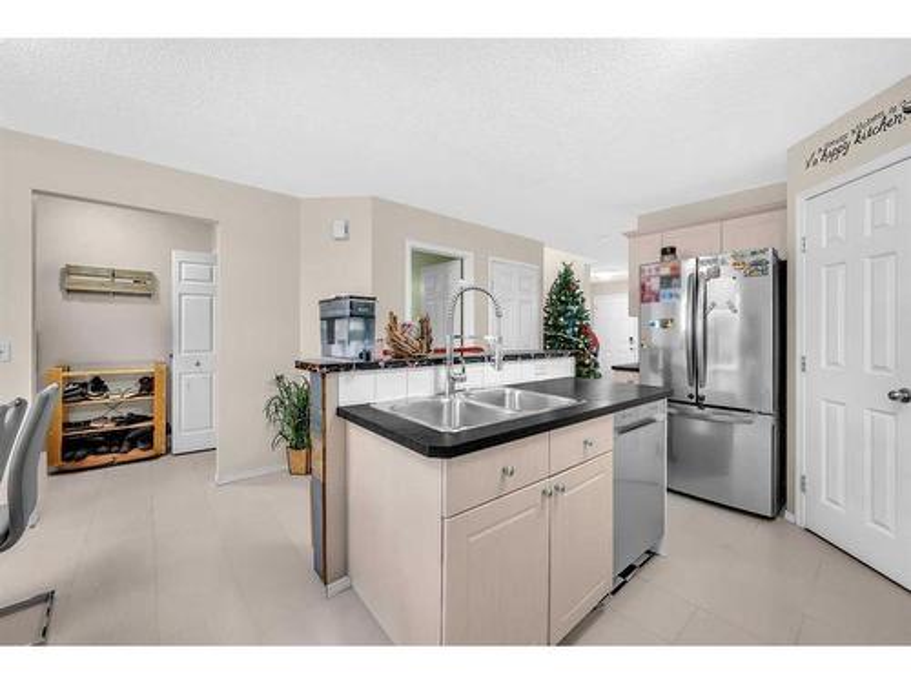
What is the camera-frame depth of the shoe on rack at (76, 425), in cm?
354.0
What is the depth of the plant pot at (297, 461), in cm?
331.4
